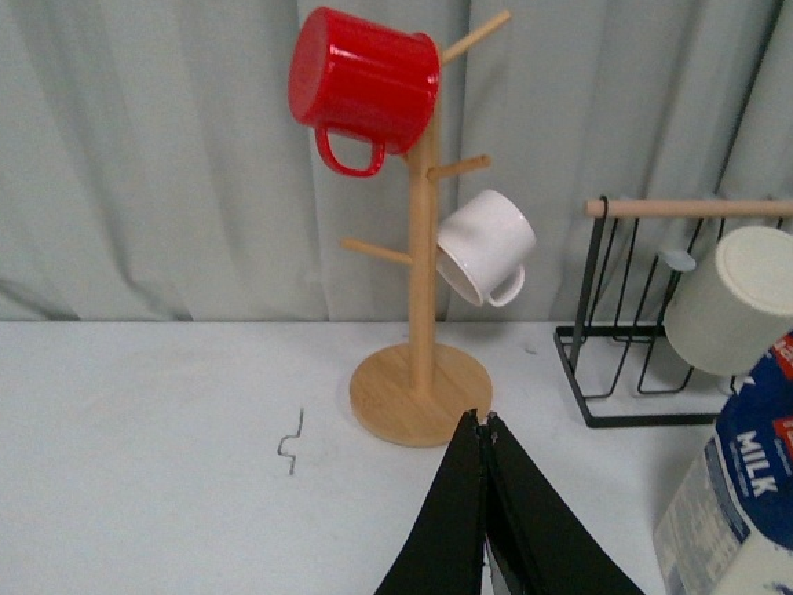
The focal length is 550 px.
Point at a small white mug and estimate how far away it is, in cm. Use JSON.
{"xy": [757, 285], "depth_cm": 36.8}
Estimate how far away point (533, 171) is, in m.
0.461
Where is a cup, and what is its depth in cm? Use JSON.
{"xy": [362, 77], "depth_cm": 29.8}
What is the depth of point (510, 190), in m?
0.471
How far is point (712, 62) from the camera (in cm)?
42.1
